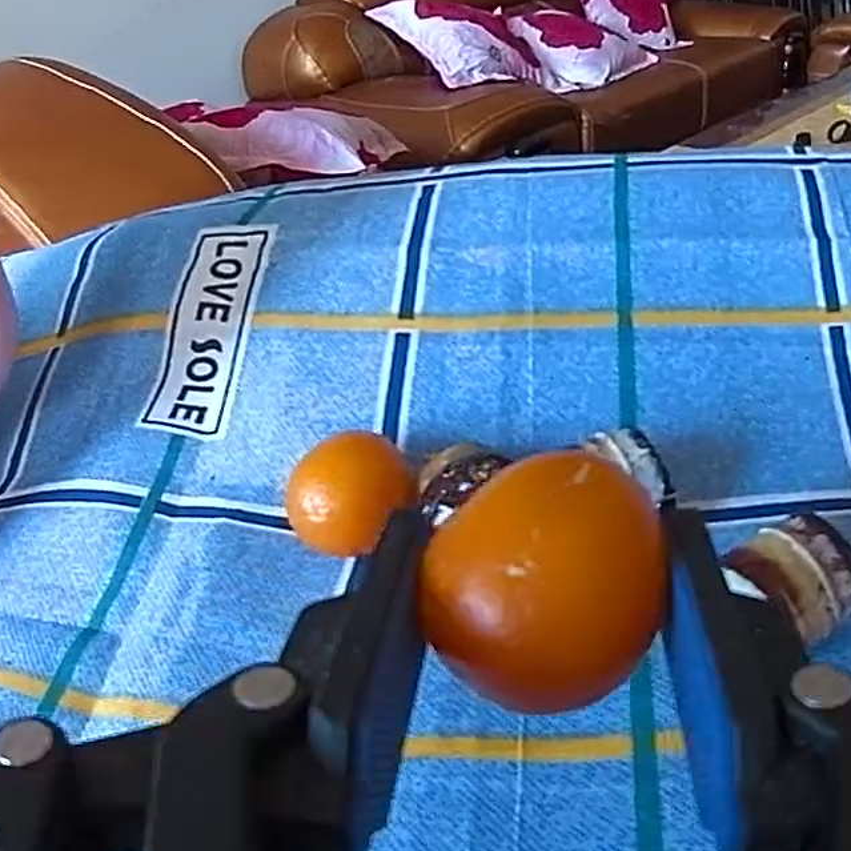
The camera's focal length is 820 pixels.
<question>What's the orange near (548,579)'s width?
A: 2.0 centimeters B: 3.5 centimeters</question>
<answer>B</answer>
